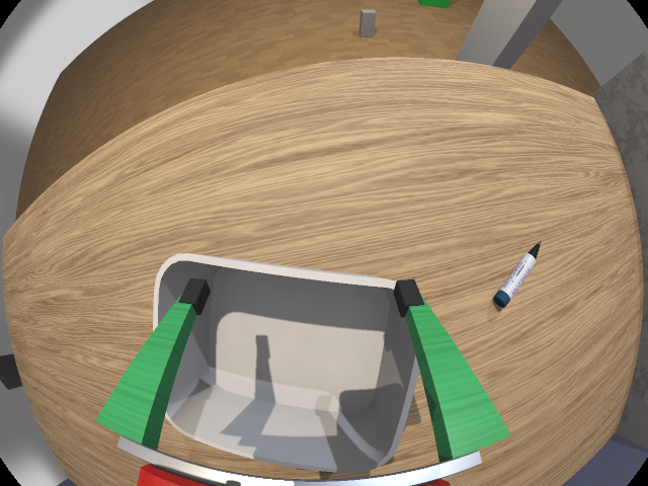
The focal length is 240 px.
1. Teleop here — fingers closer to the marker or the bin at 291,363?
the bin
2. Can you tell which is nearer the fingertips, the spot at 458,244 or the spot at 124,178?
It's the spot at 458,244.
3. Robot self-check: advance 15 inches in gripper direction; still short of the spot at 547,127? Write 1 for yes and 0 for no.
0
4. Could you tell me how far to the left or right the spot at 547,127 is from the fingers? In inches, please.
Looks like 14.1 inches to the right.
